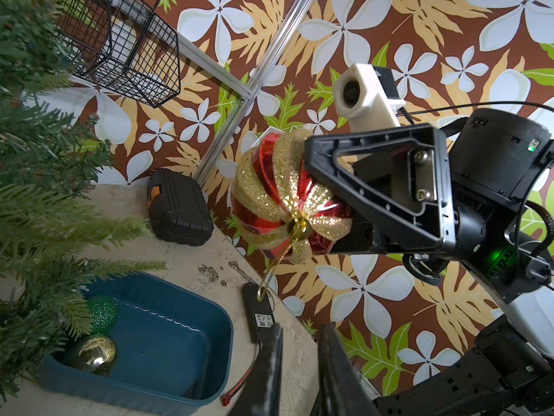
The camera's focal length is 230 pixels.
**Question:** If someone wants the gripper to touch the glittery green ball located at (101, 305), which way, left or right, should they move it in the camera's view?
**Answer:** left

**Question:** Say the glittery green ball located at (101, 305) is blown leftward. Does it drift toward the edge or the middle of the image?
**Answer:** the edge

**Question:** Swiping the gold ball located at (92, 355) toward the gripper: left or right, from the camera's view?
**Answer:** right

